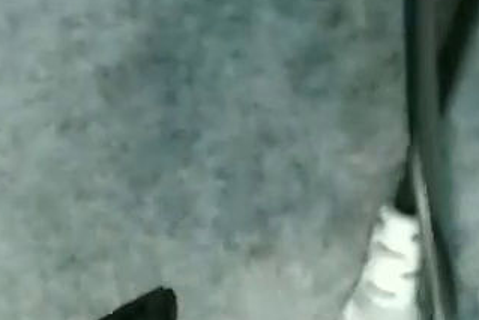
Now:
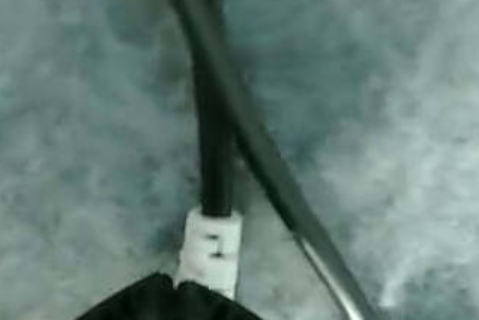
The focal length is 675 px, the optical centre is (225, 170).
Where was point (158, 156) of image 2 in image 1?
[274, 135]
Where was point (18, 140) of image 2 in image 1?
[139, 90]
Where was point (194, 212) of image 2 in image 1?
moved
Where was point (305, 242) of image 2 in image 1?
moved
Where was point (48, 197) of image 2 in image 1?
[152, 152]
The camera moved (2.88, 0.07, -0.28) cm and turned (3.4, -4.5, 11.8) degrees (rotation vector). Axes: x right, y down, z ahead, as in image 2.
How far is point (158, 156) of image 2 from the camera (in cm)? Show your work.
Same point in image 1: (274, 135)
Lens distortion: small
Without the rotation = (274, 135) rotated by (-3.4, 4.5, -11.8) degrees = (323, 160)
Disparity in x = 323 - 158 = 165 px
Pixels from centre = 323 - 225 = 98 px
Depth = (focal length * move right - pixels from centre * move ahead) / disparity = (675 * 2.88 - 98 * (-0.28)) / 165 = (1944 - (-27.44)) / 165 = 1971.44 / 165 = 11.9 cm
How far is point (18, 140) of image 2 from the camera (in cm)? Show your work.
Same point in image 1: (139, 90)
Lens distortion: small
Without the rotation = (139, 90) rotated by (-3.4, 4.5, -11.8) degrees = (182, 144)
Disparity in x = 182 - 18 = 164 px
Pixels from centre = 182 - 225 = -43 px
Depth = (focal length * move right - pixels from centre * move ahead) / disparity = (675 * 2.88 - (-43) * (-0.28)) / 164 = (1944 - 12.04) / 164 = 1931.96 / 164 = 11.8 cm
